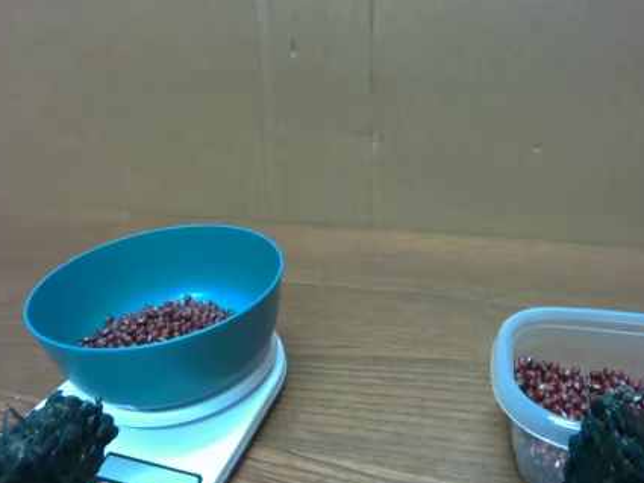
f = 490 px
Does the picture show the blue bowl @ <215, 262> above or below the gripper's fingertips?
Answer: above
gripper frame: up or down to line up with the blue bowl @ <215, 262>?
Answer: down
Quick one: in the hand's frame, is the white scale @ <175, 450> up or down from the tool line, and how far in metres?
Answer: 0.168 down
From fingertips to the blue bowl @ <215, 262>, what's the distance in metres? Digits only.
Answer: 0.330
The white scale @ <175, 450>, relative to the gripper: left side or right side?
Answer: left
